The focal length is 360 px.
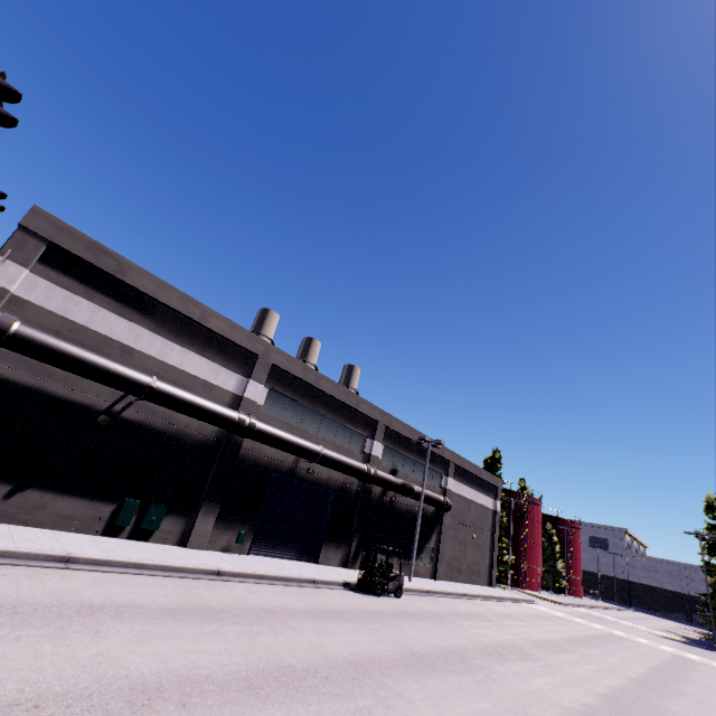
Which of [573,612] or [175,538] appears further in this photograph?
[573,612]

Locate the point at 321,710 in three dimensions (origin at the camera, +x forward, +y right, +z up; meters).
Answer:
(6.21, -0.63, -6.12)

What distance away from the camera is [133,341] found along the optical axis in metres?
16.1

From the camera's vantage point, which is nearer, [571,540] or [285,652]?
[285,652]

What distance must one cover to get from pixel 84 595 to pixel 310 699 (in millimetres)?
6163

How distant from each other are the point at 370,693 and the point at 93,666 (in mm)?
5161

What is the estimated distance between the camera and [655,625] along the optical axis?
44.2m

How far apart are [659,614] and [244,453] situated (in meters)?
101

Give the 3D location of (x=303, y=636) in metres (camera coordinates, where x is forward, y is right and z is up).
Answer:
(9.68, -1.47, -7.52)

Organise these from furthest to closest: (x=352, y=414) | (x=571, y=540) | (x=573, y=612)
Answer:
(x=571, y=540), (x=573, y=612), (x=352, y=414)

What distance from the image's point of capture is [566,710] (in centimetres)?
905

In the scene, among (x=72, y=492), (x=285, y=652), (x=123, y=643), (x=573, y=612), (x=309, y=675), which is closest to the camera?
(x=123, y=643)

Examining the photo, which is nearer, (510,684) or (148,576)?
(510,684)

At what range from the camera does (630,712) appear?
10.2 metres

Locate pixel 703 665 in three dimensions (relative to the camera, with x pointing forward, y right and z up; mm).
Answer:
(22344, 21541, -19167)

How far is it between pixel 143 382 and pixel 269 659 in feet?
37.3

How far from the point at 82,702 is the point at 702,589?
108693 millimetres

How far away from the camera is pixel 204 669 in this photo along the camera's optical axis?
6.61 m

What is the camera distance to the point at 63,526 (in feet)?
44.4

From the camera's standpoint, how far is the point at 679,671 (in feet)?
59.6

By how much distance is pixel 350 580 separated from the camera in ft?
62.5

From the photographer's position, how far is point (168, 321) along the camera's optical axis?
56.6 feet

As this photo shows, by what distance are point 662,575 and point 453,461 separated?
80120mm
